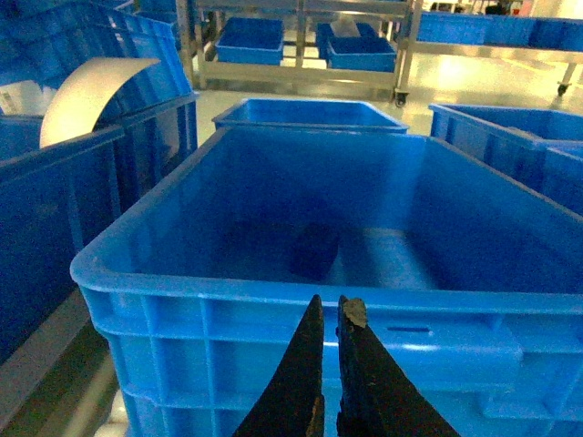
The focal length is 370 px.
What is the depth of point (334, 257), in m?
0.497
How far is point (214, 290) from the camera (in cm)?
15.8
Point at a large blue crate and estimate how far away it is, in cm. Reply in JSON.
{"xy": [276, 113], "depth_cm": 97.0}
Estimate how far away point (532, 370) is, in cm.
18.6
